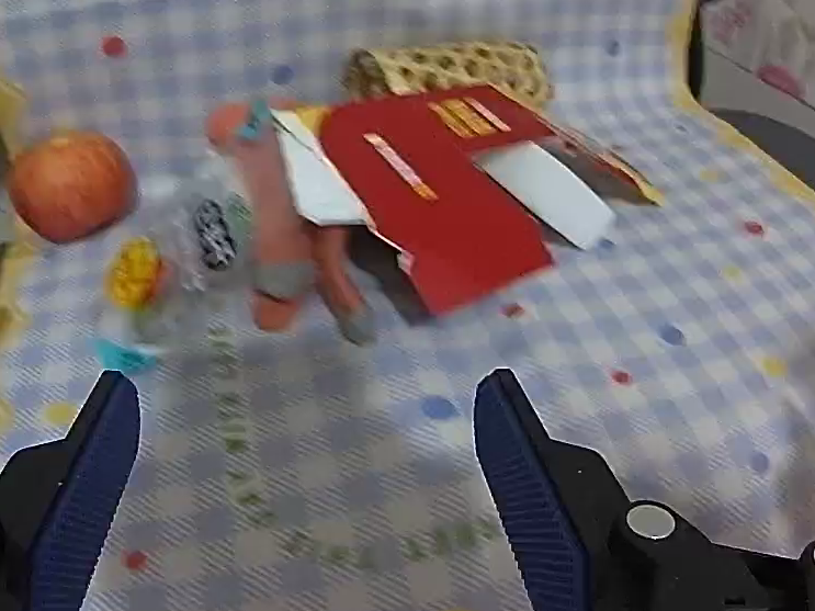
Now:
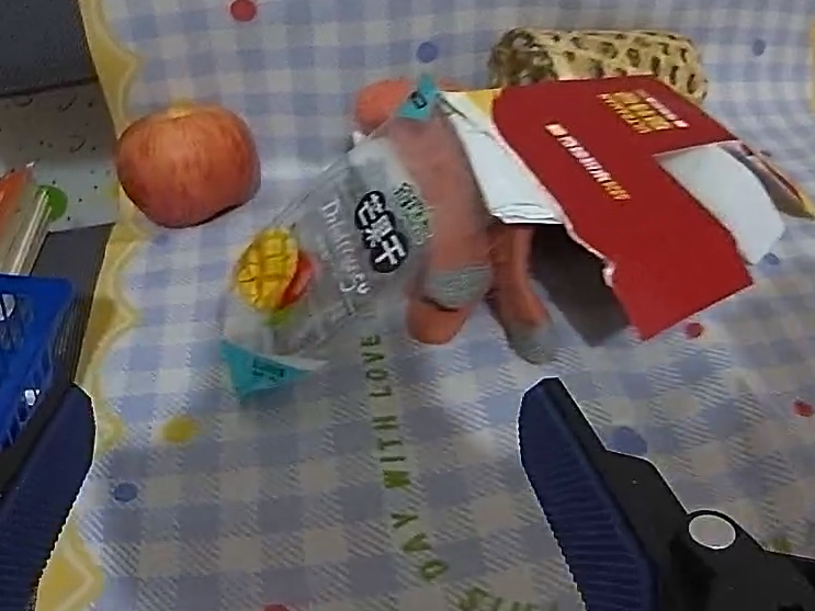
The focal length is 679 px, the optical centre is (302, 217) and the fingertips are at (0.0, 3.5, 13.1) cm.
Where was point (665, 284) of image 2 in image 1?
[461, 271]
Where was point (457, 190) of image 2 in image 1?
[278, 197]
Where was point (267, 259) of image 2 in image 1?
[132, 265]
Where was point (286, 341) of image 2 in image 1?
[146, 334]
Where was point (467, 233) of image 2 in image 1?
[287, 234]
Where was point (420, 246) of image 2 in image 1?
[245, 247]
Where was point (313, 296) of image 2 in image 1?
[166, 294]
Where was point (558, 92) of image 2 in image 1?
[387, 105]
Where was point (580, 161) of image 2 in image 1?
[393, 166]
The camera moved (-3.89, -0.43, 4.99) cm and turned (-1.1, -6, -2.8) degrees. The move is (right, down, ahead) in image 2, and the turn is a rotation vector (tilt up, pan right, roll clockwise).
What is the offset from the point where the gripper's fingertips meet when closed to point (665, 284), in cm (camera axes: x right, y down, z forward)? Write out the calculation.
In image 1: (461, 271)
Lens distortion: too large to triangulate
Depth by eye ≈ 22.3 cm
Right of the camera ≈ 13.3 cm
Down from the camera ≈ 2.5 cm
Offset = (right, down, depth) - fingertips = (13.3, 2.5, 22.3) - (0.0, 3.5, 13.1) = (13.3, -1.0, 9.2) cm
Between the fingers? no
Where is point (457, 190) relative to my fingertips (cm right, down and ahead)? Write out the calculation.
In image 1: (278, 197)
Lens distortion: small
Corrected for the turn = (278, 197) rotated by (1.1, 6, 2.8) degrees = (351, 184)
Parallax in x = 351 - 457 = -106 px
Pixels from centre = 351 - 302 = 49 px
Depth = (focal length × move right - pixels from centre × move ahead) / parallax = (679 × (-3.89) - 49 × 4.99) / (-106) = (-2641.31 - 244.51) / (-106) = -2885.82 / (-106) = 27.2 cm
Right of the camera = (x - centre x) × depth / focal length = (457 - 302) × 27.2 / 679 = 6.2 cm
Down from the camera = (y - centre y) × depth / focal length = (190 - 217) × 27.2 / 679 = -1.1 cm
Offset = (right, down, depth) - fingertips = (6.2, -1.1, 27.2) - (0.0, 3.5, 13.1) = (6.2, -4.6, 14.1) cm
Between the fingers? no
